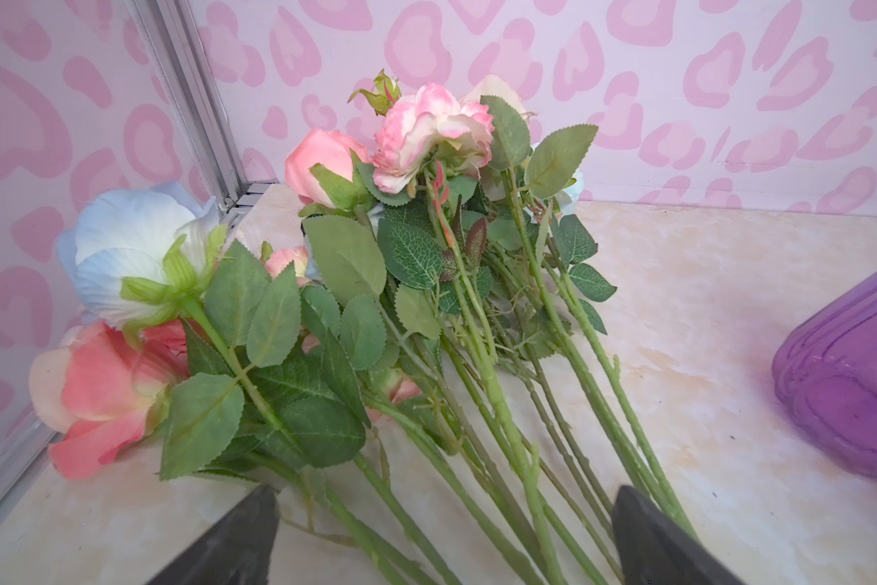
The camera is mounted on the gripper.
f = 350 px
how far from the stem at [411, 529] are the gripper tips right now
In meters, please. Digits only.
0.083
